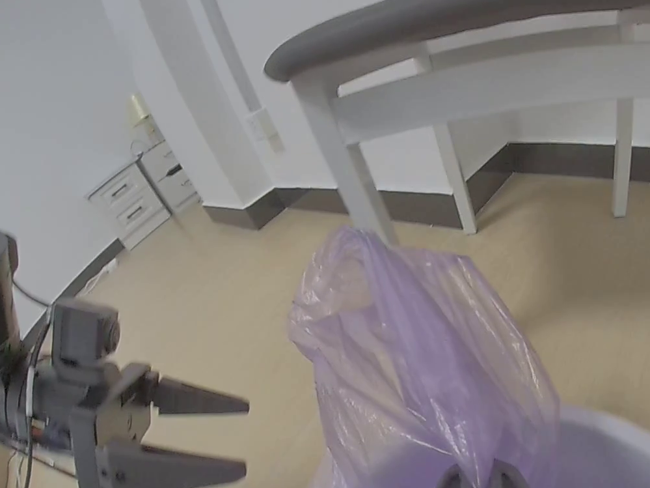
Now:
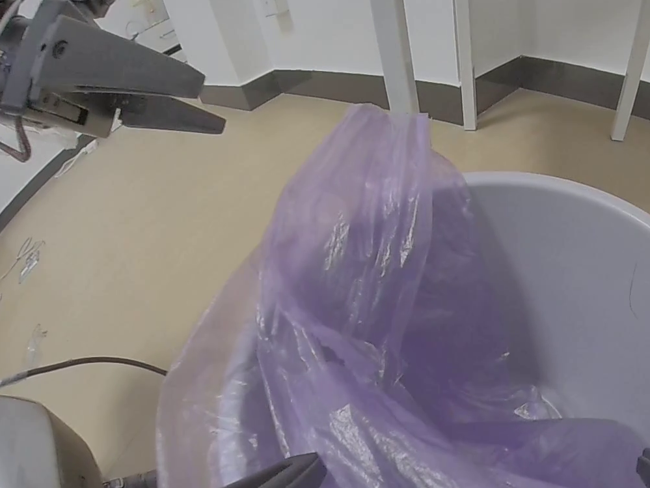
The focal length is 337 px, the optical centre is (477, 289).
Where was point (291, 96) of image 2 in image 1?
[296, 210]
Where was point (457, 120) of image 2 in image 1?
[456, 225]
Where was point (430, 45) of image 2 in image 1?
[416, 161]
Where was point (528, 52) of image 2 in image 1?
[514, 138]
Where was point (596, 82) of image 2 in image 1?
[588, 156]
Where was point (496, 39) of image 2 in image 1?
[480, 135]
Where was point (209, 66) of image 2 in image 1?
[211, 191]
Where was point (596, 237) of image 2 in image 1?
[603, 457]
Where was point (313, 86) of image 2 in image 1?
[314, 202]
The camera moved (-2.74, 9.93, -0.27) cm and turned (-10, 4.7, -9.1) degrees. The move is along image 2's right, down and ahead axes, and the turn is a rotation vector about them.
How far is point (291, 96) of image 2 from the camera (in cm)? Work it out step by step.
Match in image 1: (296, 210)
Lens distortion: too large to triangulate
Depth by eye ≈ 96.7 cm
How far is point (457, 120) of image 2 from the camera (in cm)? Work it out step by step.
Match in image 1: (456, 225)
Lens distortion: too large to triangulate
Depth by eye ≈ 71.7 cm
